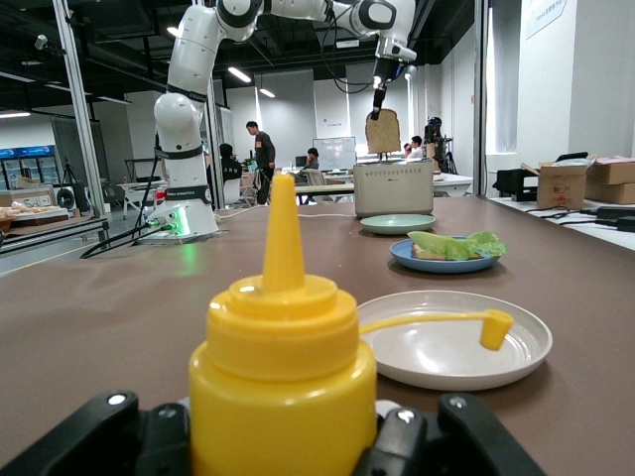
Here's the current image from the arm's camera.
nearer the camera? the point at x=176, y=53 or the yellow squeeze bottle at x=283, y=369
The yellow squeeze bottle at x=283, y=369.
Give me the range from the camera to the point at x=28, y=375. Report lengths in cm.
Roughly 39.2 cm.
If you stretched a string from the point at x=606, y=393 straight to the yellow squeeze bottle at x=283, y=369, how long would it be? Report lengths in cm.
Roughly 33.4 cm.
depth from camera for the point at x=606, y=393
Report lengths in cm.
Roughly 30.4 cm.
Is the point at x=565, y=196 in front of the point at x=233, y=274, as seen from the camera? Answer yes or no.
No.
